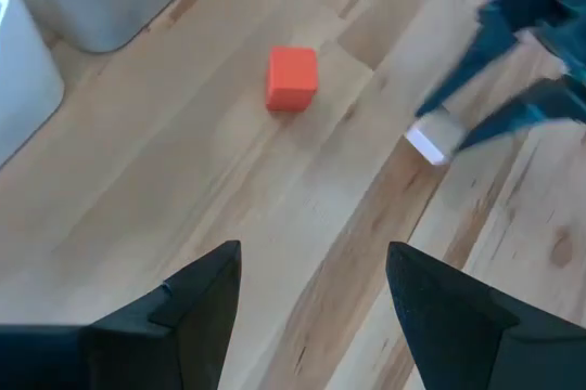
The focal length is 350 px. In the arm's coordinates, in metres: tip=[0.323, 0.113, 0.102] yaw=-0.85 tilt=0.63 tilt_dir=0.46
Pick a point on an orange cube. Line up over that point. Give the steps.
Orange cube: at (293, 80)
Where the gripper would land: (270, 275)
Gap right in the image ≈ 0.009 m
Gap up in the image ≈ 0.119 m
Image right, in the arm's axes = (cos(yaw), sin(yaw)) = (cos(-0.85), sin(-0.85)) = (0.660, -0.751)
Image up, in the arm's axes = (-sin(yaw), cos(yaw)) = (0.751, 0.660)
Move = gap right * image right + gap up * image up = 0.009 * (0.660, -0.751) + 0.119 * (0.751, 0.660) = (0.095, 0.072) m
Goal = tip + move = (0.323, 0.113) + (0.095, 0.072) = (0.418, 0.185) m
Length of the move = sqrt(0.095^2 + 0.072^2) = 0.119 m
Lined up to begin with (within 0.02 m)? 0.119 >= 0.02, so no
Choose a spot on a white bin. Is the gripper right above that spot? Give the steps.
White bin: at (26, 88)
Where the gripper would land: (270, 275)
Gap right in the image ≈ -0.136 m
Gap up in the image ≈ 0.093 m
Image right, in the arm's axes = (cos(yaw), sin(yaw)) = (cos(-0.85), sin(-0.85)) = (0.660, -0.751)
Image up, in the arm's axes = (-sin(yaw), cos(yaw)) = (0.751, 0.660)
Move = gap right * image right + gap up * image up = -0.136 * (0.660, -0.751) + 0.093 * (0.751, 0.660) = (-0.020, 0.164) m
Goal = tip + move = (0.323, 0.113) + (-0.020, 0.164) = (0.303, 0.277) m
Length of the move = sqrt((-0.020)^2 + 0.164^2) = 0.165 m
Lined up (within 0.02 m)? 0.165 >= 0.02, so no
